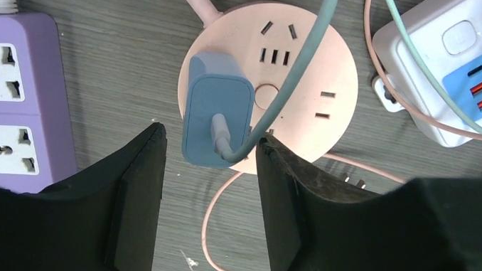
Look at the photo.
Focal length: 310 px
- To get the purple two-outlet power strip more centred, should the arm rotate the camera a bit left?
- Yes.
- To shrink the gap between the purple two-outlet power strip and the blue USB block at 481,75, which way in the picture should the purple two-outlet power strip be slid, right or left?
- Right.
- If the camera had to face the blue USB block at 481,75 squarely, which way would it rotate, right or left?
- Right.
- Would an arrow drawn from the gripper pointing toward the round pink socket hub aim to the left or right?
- Right.
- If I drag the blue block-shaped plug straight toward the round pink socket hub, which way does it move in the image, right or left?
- Right.
